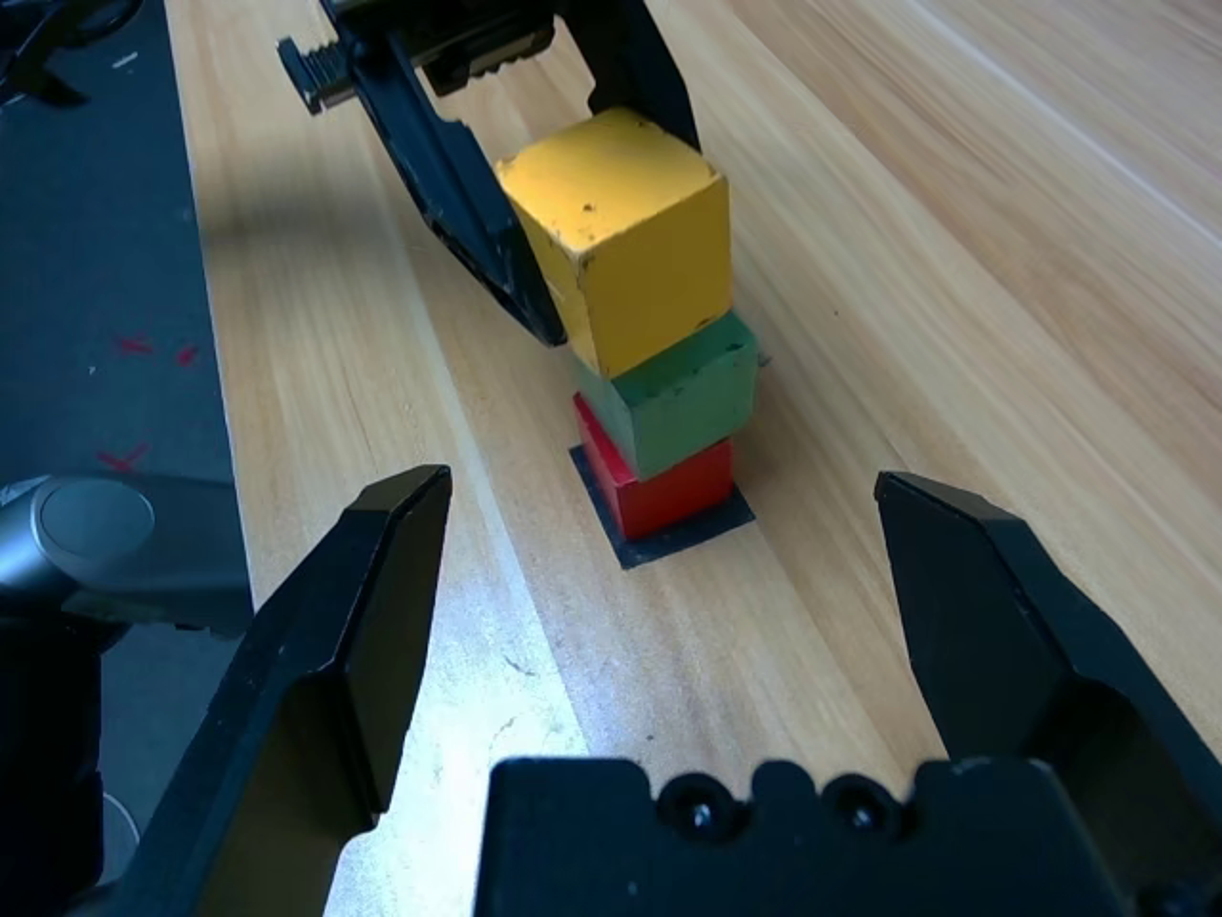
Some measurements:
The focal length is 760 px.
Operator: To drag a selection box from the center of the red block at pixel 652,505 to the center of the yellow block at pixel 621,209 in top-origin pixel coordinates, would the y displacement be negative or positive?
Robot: negative
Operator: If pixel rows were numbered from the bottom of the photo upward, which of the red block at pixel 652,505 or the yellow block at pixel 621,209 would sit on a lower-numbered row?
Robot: the red block
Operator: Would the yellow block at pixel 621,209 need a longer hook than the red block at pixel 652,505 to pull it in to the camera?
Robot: no
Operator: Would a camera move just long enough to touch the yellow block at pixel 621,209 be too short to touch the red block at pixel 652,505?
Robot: yes
